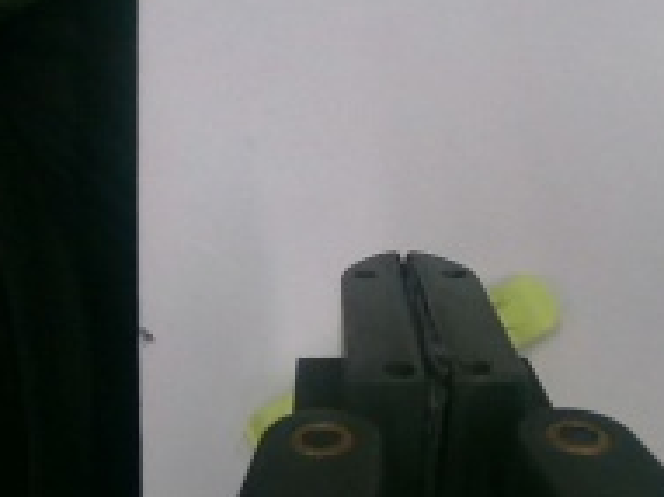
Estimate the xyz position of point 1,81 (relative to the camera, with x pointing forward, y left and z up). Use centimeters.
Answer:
(26.7, 11.6, 5.9)

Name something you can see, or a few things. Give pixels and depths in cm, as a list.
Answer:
- yellow-green strip (526, 311): 15.6 cm

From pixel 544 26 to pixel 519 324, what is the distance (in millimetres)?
72

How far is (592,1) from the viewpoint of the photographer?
0.178 metres

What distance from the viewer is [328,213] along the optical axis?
0.167 meters

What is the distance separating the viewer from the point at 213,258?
6.49 inches

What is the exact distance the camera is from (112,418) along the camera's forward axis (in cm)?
21.0

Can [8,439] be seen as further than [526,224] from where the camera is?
Yes

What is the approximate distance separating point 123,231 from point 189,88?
0.085 meters

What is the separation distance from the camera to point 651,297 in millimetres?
159

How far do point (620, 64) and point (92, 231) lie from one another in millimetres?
162

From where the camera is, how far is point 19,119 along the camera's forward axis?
0.256 meters

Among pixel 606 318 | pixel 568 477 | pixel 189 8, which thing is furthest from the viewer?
pixel 189 8

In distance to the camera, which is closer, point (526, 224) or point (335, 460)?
point (335, 460)

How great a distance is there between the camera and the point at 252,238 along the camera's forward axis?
0.543 feet

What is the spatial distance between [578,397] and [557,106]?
0.214ft

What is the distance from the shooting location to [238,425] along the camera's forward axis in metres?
0.155

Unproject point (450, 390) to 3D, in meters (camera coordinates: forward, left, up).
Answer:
(0.076, -0.012, -0.014)
